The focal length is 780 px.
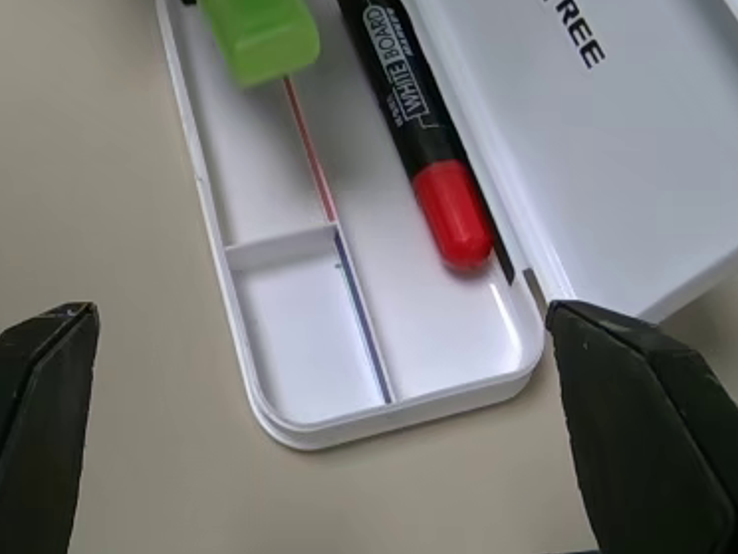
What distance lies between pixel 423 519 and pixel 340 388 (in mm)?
43

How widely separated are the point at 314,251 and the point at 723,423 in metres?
0.17

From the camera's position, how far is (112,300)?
0.793 ft

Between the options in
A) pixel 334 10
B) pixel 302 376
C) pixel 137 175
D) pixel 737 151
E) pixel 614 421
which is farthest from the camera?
pixel 334 10

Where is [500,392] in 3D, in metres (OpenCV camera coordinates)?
(0.037, 0.033, 0.232)

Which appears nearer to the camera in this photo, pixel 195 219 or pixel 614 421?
pixel 614 421

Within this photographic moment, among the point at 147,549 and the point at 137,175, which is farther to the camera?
the point at 137,175

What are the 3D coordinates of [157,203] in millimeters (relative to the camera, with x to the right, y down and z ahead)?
(-71, -25, 258)

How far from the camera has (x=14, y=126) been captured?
0.876 feet

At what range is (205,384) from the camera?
232mm

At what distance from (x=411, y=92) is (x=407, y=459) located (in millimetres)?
119

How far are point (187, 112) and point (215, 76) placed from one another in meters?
0.02

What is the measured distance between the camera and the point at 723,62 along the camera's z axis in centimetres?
18.8

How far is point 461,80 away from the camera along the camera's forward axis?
0.27 meters

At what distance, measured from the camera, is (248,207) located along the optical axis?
0.26 m

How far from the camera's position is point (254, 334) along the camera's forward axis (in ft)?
0.78

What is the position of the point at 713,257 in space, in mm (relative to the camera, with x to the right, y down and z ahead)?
(78, -4, 190)

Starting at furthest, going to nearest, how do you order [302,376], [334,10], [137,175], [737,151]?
1. [334,10]
2. [137,175]
3. [302,376]
4. [737,151]

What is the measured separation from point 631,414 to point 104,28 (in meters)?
0.26

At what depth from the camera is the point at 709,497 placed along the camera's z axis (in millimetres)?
84

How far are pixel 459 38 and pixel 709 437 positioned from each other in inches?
8.21

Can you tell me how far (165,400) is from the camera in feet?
0.75

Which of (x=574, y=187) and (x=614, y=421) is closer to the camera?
(x=614, y=421)
